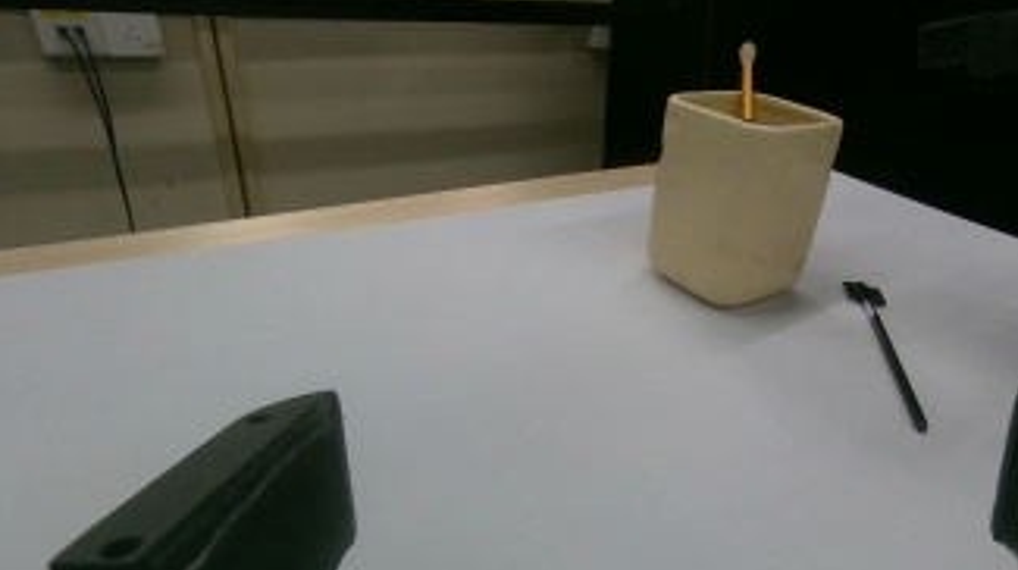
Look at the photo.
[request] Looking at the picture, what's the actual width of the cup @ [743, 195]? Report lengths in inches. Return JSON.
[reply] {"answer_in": 3.8}
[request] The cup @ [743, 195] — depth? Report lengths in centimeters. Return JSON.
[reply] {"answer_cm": 37.4}
